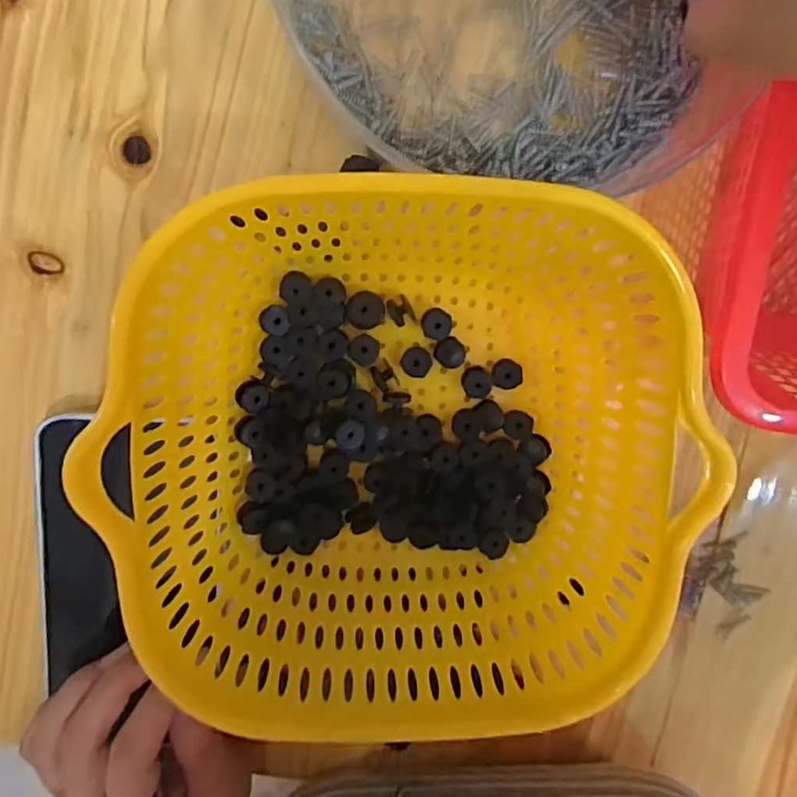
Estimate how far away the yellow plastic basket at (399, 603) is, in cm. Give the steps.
Edge pixels: (64, 468), (738, 468)
Actual size ≈ 27.1 cm
Size in pixels = 738 − 64 = 674 px
Focal length ≈ 600 px
Distance from the camera = focal length × actual size / size in pixels = 600 × 27.1 / 674 = 24.1 cm
